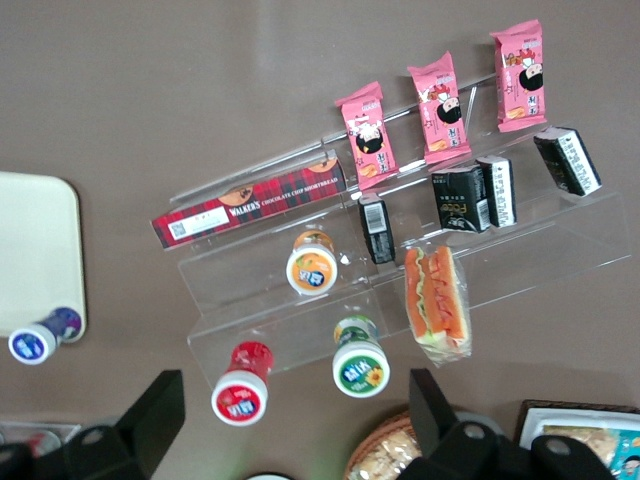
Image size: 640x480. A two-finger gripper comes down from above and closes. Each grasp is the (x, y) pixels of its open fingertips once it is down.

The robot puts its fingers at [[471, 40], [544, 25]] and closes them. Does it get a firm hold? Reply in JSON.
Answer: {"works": false, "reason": "off_balance"}

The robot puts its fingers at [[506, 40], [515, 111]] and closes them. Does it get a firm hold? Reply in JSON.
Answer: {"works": false, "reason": "too_narrow"}

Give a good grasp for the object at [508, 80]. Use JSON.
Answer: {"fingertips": [[477, 87], [545, 65]]}

